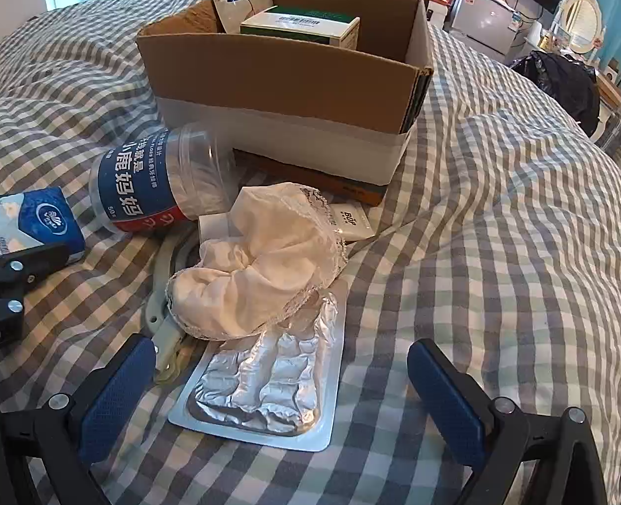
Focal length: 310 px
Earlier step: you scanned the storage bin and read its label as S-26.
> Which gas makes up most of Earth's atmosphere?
Nitrogen
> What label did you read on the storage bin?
S-26
> I wonder if the foil blister sheet @ (268, 388) is further away from the camera than the spot at (172, 95). Yes or no?
No
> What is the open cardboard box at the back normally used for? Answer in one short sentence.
It is used for storing or shipping things.
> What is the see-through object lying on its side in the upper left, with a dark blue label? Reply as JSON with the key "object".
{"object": "clear plastic jar"}
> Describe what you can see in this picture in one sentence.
A pale gathered fabric item rests on a foil blister pack on a checked cloth, with a clear plastic jar, an open cardboard box and small packages nearby, and black gripper fingers at the edges.
